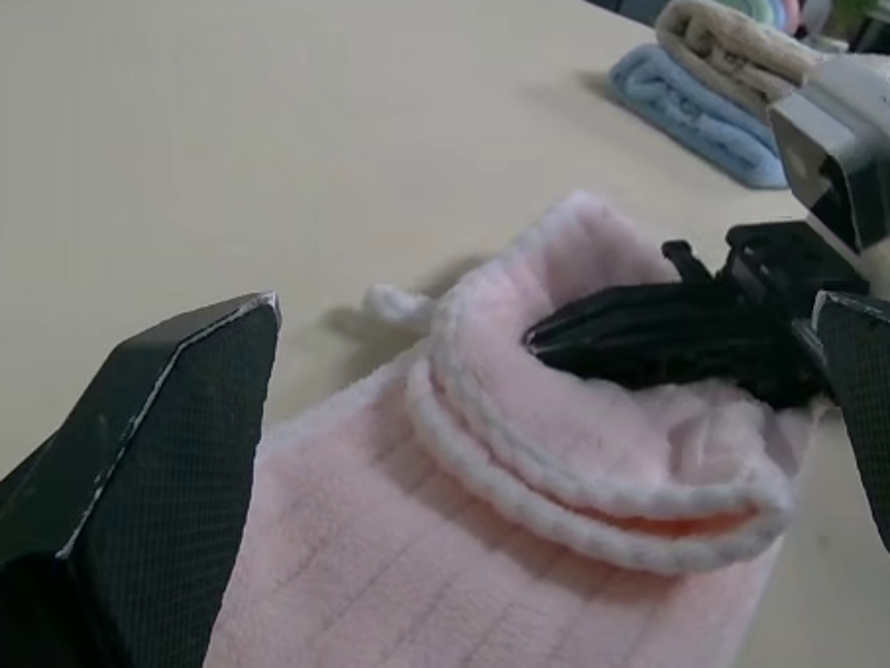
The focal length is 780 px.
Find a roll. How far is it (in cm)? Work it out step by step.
Position in the image: (596, 454)
Edge pixels: (277, 427), (774, 560)
Apparent size = √((774 − 277)² + (560 − 427)²) = 514 px
Physical size ≈ 13.6 cm
Depth = focal length × physical size ÷ apparent size = 780 × 13.6 ÷ 514 = 20.6 cm
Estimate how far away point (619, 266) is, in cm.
29.0
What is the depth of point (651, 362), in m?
0.24
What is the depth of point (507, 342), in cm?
23.6
